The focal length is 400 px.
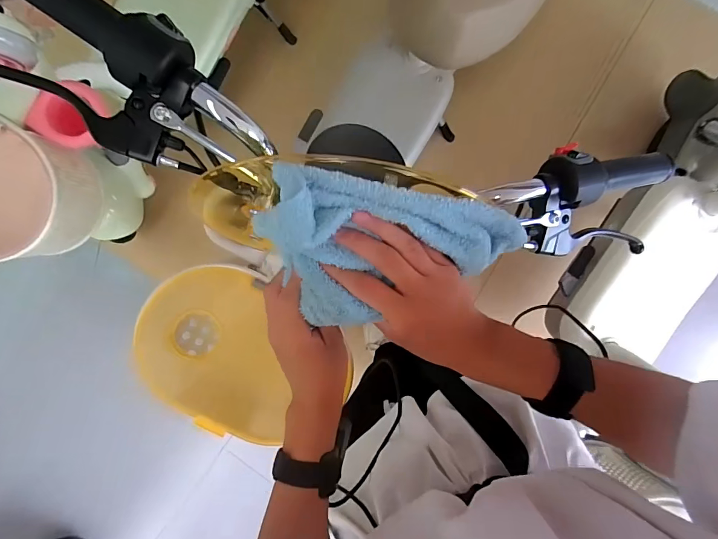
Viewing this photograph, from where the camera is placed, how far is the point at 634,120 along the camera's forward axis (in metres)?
1.326

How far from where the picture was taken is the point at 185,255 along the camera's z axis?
1.445m

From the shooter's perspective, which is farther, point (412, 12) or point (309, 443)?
point (412, 12)

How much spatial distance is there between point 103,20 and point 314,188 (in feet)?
0.707

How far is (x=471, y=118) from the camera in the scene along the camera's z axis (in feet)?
5.067

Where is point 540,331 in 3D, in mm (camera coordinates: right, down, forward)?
(520, 178, 1145)

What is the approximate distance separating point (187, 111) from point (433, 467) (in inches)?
16.61

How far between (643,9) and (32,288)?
2571 mm

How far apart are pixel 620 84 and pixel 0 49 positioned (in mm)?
1648

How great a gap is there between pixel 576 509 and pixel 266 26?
4.902 ft

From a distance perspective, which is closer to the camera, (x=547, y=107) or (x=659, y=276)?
(x=659, y=276)

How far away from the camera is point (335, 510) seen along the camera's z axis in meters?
0.482

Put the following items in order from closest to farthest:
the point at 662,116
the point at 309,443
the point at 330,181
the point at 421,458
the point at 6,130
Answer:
the point at 330,181, the point at 309,443, the point at 421,458, the point at 6,130, the point at 662,116

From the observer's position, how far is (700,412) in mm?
274

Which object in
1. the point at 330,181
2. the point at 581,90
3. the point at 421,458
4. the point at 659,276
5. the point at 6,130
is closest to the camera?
the point at 330,181

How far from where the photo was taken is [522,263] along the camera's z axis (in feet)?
4.405

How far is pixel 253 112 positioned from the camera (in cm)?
146.7

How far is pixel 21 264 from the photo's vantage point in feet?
5.496

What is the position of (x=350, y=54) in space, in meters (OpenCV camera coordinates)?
(-0.031, -0.759, 1.408)

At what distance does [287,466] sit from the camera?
34.7cm

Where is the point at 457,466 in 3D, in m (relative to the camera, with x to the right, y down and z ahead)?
(0.104, 0.209, 0.422)

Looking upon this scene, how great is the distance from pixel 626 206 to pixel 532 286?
36.2 cm

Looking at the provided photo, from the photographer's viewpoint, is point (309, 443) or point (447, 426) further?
point (447, 426)
